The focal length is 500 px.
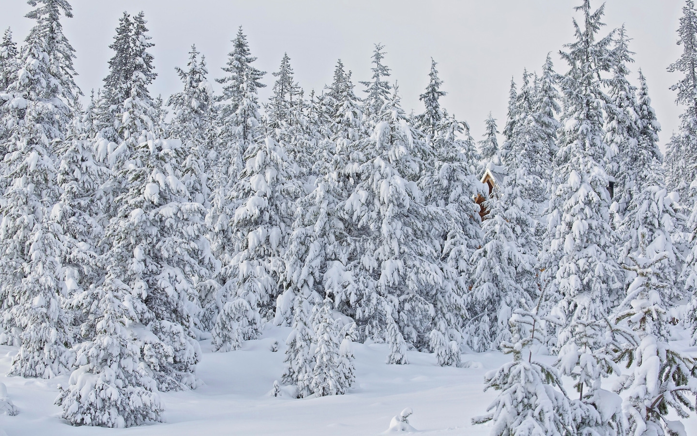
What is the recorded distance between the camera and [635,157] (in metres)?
33.9

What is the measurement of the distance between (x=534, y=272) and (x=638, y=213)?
629 centimetres

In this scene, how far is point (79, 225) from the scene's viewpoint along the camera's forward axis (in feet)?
65.6

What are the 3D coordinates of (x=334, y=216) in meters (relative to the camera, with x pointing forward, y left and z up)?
(22.62, 0.63, 0.08)

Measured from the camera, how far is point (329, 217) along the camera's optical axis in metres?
22.5

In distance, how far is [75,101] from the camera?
24859 millimetres

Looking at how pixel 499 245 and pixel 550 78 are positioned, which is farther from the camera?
pixel 550 78

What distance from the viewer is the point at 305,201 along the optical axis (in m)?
22.3

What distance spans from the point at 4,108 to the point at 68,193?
6.16 meters

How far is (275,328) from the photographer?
21938 mm

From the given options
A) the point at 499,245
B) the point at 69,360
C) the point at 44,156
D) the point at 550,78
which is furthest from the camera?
the point at 550,78

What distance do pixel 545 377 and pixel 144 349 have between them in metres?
11.0

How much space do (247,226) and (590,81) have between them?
23948 mm

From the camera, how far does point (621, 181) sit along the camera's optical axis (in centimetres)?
3375

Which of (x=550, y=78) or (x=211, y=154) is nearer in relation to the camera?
(x=211, y=154)

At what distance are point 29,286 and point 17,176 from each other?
221 inches

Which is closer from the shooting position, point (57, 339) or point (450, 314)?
point (57, 339)

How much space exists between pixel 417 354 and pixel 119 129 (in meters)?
15.4

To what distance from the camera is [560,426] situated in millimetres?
4578

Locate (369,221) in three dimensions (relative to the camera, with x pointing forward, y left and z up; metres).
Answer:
(21.67, -0.92, -0.16)

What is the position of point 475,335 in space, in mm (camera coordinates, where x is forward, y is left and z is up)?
(26891, -6825, -6329)

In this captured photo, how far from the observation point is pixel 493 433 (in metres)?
4.44

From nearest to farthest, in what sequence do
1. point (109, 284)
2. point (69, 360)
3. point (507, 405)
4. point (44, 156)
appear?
point (507, 405) < point (109, 284) < point (69, 360) < point (44, 156)
